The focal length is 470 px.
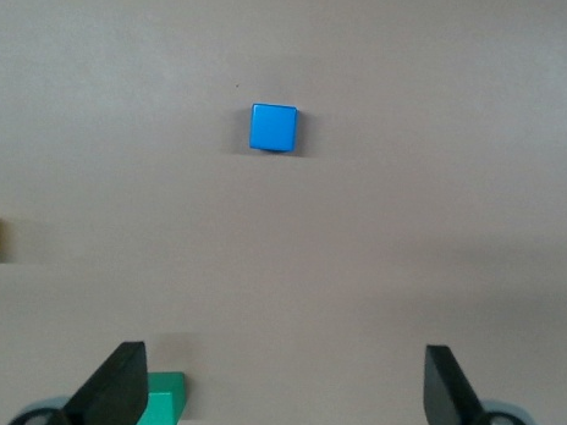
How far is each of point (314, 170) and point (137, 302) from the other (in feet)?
0.919

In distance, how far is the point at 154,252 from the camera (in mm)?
610

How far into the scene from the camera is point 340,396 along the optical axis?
63.2 cm

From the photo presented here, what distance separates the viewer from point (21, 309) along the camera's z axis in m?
0.630

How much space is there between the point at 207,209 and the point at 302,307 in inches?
6.82

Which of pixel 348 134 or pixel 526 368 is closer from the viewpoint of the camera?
pixel 348 134

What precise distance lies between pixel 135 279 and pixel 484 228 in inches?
17.60

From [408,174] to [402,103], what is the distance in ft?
0.288

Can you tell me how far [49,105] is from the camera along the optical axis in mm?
584

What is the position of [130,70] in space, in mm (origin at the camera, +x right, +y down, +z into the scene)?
(-183, -171, 572)

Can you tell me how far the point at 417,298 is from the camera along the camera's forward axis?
0.604 meters

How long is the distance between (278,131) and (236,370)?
0.319 m

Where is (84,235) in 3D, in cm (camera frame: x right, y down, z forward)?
(-24.5, 2.7, 61.0)

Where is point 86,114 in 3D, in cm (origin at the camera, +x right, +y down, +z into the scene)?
(-23.7, -11.9, 58.3)

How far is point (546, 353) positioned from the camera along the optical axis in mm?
609

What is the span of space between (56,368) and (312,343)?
13.00 inches

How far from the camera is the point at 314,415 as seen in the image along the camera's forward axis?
0.638m

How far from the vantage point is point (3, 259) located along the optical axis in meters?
0.620

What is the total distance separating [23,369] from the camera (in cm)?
64.4

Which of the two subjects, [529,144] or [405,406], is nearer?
[529,144]

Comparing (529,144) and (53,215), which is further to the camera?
(53,215)
